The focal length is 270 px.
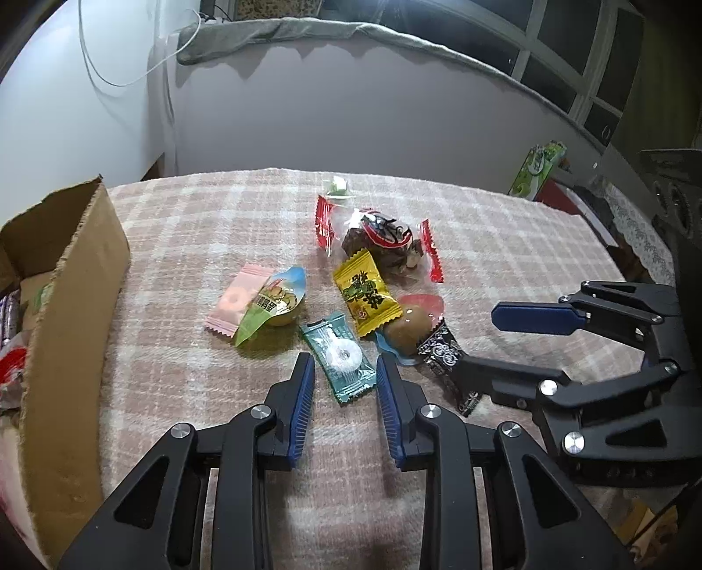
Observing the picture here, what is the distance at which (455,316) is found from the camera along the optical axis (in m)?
0.16

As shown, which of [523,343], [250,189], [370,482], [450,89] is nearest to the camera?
[370,482]

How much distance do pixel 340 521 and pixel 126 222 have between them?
257mm

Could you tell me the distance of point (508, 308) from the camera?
136 millimetres

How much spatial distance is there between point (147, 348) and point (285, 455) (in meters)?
0.11

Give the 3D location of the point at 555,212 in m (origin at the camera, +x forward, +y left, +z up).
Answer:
(0.322, -0.336, 0.128)

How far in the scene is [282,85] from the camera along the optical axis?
466 mm

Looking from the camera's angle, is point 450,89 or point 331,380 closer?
point 331,380

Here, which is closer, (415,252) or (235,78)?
(415,252)

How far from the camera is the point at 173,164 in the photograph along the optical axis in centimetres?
55.1

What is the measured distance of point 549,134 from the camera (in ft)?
1.98

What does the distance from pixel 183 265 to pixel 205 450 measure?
130 mm

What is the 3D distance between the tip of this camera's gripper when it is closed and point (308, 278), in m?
0.06

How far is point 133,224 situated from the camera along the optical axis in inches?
6.67

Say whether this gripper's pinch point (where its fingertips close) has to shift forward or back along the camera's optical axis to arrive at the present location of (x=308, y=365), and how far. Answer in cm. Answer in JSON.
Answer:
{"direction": "back", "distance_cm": 2.1}

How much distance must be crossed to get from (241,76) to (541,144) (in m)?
0.92

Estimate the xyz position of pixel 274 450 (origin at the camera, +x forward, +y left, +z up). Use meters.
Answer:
(0.065, 0.020, -0.045)

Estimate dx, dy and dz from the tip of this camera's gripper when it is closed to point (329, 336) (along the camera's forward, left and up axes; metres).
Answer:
(0.007, 0.008, 0.012)

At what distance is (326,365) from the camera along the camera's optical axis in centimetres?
12.8

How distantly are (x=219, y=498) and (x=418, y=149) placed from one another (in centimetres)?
78.5

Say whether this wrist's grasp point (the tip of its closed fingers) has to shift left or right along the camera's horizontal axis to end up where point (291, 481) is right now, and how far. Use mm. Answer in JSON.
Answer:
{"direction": "left", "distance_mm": 23}

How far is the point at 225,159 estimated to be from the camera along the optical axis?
585mm

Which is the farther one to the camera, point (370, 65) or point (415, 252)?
point (370, 65)

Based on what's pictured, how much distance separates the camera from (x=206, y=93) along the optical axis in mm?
432

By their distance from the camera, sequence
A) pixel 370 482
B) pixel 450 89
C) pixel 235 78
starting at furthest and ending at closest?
pixel 450 89, pixel 235 78, pixel 370 482

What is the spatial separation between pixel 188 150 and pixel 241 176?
50.7cm

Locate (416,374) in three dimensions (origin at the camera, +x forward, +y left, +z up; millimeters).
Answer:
(136, -37, -44)
